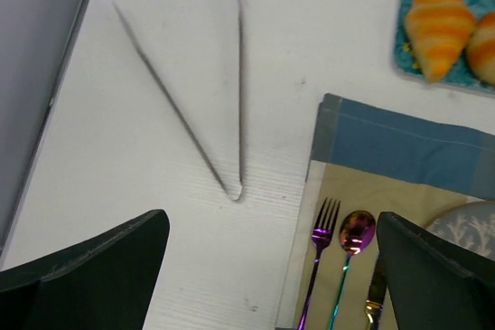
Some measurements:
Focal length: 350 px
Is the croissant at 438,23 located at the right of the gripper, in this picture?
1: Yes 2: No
1
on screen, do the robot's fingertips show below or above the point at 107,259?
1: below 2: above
2
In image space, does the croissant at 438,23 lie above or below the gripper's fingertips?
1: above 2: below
1
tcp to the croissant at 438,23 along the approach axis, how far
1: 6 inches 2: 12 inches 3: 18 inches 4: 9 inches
2
